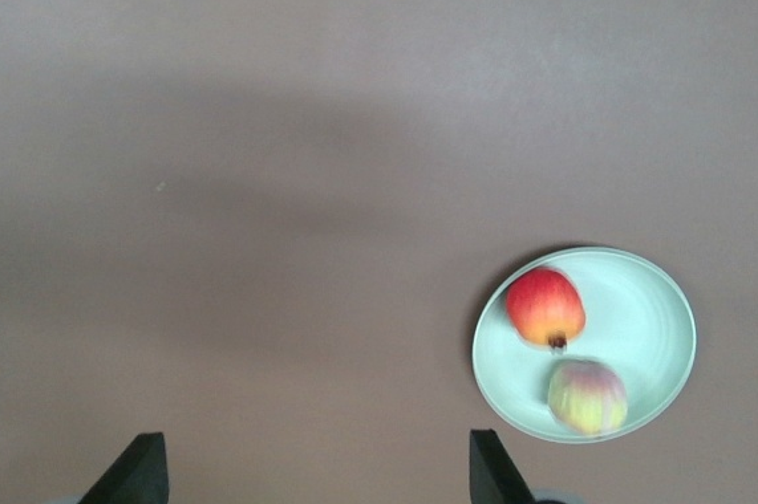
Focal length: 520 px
- Should the TCP slide left or right to align with the fruit located at (544, 309)? Format: JSON
- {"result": "right"}
- How far must I push the gripper forward so the fingertips line up with the fruit located at (544, 309), in inches? Format: JSON
- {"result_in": 12.7}
